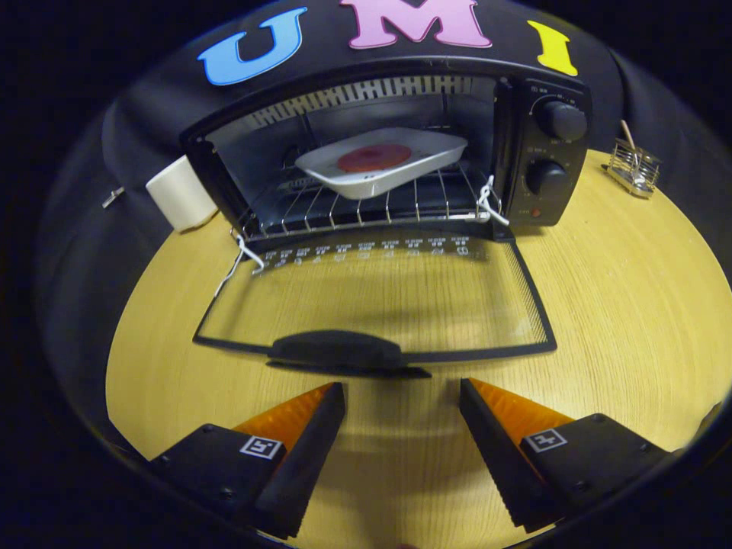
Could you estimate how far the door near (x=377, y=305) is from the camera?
195mm.

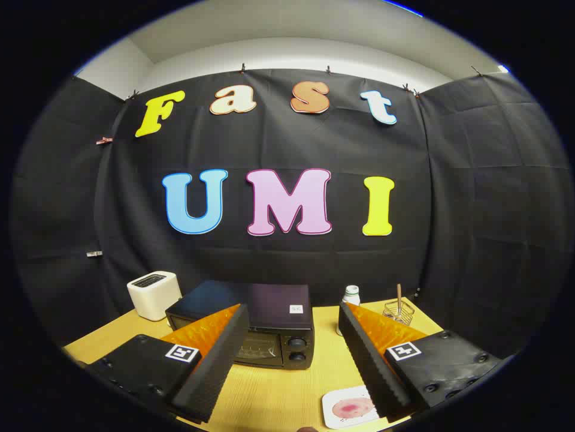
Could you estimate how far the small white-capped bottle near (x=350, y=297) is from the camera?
480mm.

